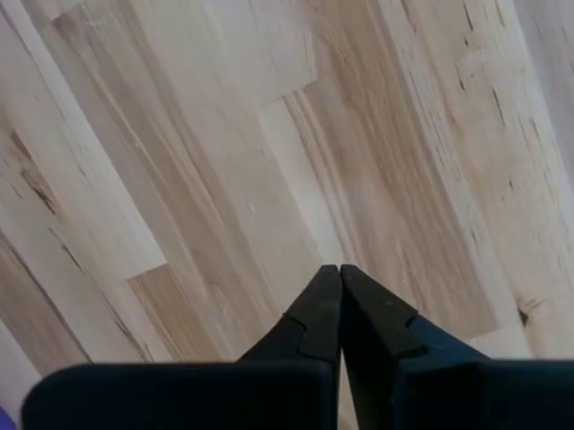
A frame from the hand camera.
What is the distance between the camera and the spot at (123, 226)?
~23.7 cm
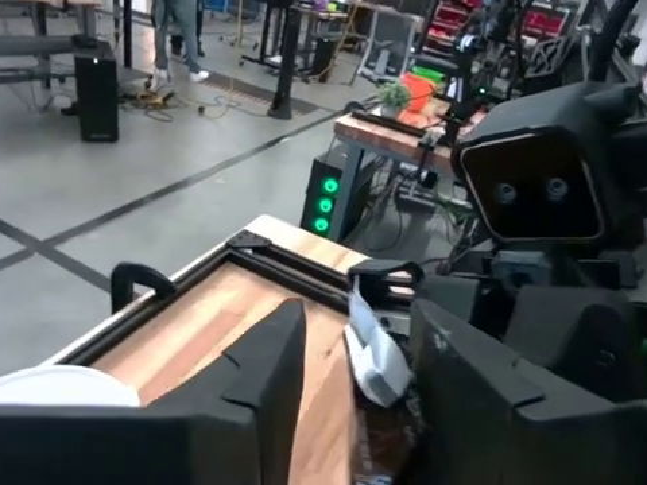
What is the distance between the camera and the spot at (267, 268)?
~72.2 cm
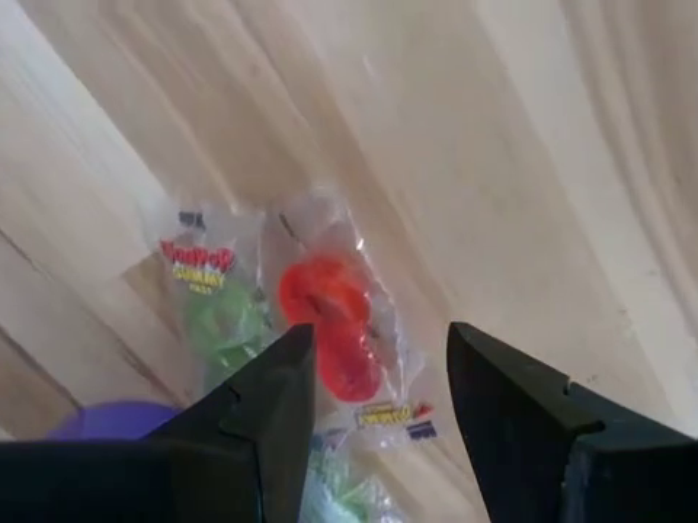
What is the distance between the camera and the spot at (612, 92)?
~10.3 cm
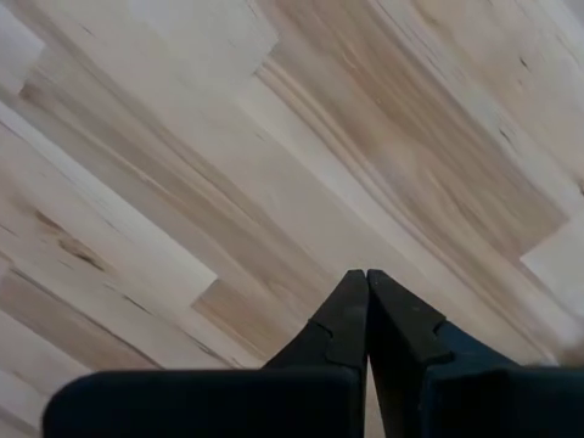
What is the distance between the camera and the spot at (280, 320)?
~25.1 cm
